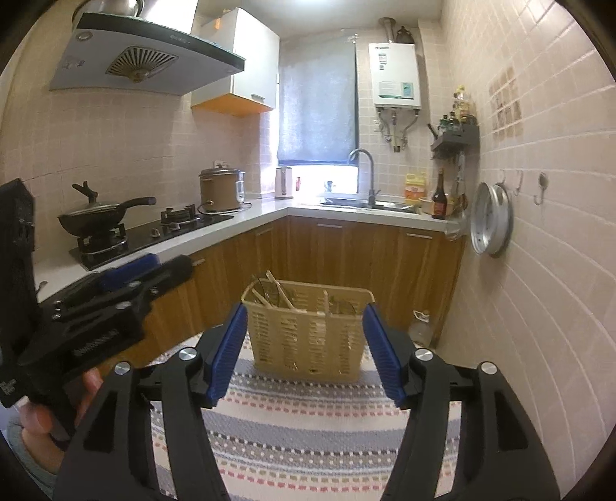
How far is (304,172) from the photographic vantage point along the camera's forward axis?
75.52 inches

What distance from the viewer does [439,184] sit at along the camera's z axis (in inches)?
42.64

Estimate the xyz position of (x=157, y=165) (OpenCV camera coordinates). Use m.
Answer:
(-0.857, -0.486, 1.094)

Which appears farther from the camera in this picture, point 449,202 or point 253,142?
point 253,142

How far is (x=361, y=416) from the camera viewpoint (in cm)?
28.5

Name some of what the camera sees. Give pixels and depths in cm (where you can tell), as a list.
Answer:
- yellow plastic utensil basket (308,335): 32.1 cm
- white wall water heater (394,75)

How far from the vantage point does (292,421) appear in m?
0.28

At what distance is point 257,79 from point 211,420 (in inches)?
66.55

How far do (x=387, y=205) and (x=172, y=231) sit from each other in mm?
1280

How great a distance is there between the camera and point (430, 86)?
3.825 ft

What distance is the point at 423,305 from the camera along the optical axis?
1258 millimetres

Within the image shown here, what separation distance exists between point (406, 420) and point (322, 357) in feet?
0.56

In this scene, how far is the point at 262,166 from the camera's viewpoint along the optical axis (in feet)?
5.75

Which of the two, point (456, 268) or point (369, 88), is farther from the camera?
point (369, 88)

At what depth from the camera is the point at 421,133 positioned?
56.01 inches

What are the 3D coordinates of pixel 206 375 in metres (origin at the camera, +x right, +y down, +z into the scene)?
(-0.036, 0.044, 0.070)

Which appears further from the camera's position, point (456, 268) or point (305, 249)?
point (305, 249)

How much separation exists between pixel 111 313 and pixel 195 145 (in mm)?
1570
